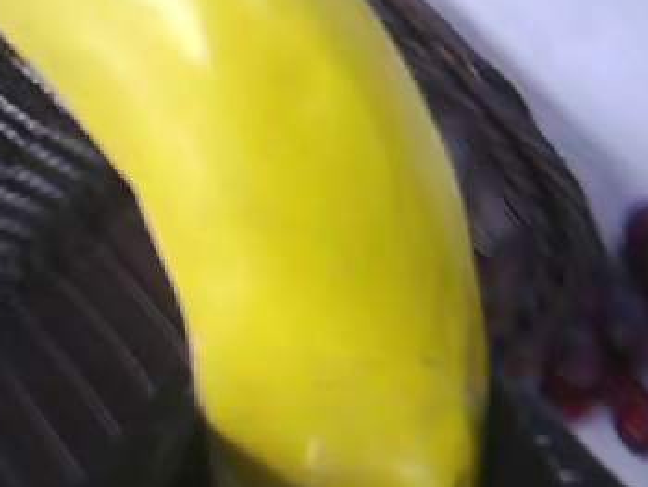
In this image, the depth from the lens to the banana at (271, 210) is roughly 87 mm.
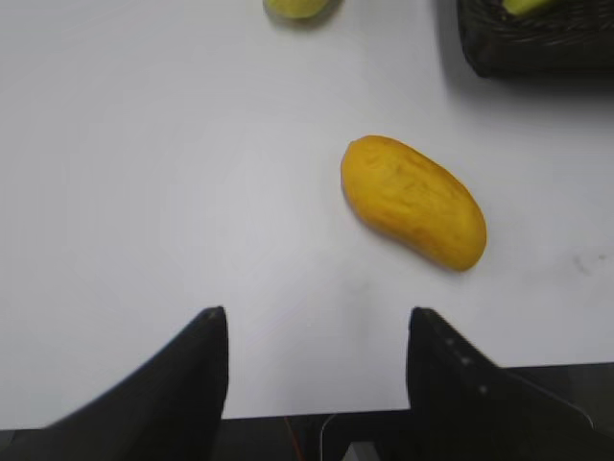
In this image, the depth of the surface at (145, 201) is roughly 385 mm.
